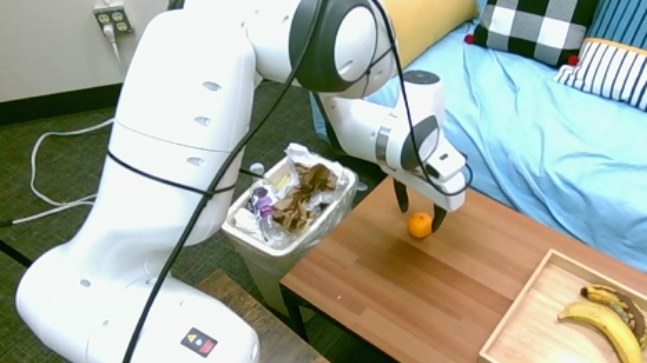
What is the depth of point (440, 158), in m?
1.018
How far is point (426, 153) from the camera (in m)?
0.918
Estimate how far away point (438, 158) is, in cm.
101.8
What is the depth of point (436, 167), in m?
1.007
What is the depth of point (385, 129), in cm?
90.7
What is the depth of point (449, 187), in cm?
102.1
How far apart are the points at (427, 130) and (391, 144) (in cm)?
6.3
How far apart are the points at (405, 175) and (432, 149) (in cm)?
18.8
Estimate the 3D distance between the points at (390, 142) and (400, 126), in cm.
3.1
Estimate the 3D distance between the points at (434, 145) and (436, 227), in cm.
26.1
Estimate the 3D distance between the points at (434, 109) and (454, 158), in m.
0.118
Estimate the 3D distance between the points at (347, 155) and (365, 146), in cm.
4.9
